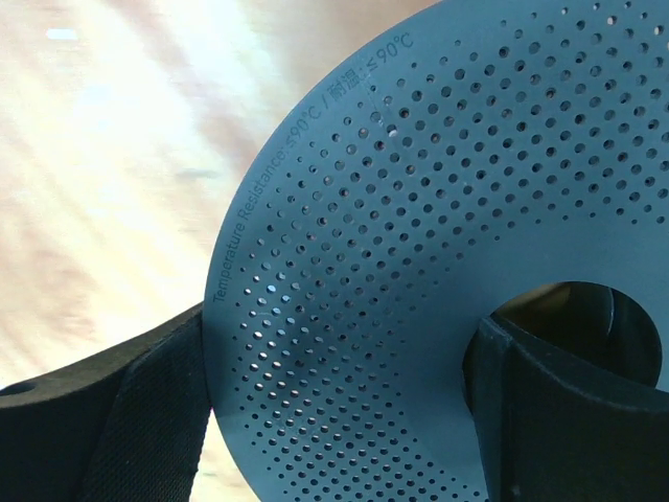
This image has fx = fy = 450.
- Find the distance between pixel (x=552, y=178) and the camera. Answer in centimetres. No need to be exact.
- 10 centimeters.
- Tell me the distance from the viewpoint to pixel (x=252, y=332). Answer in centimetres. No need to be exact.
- 12 centimeters.
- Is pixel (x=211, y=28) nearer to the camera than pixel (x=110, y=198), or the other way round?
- Pixel (x=211, y=28).
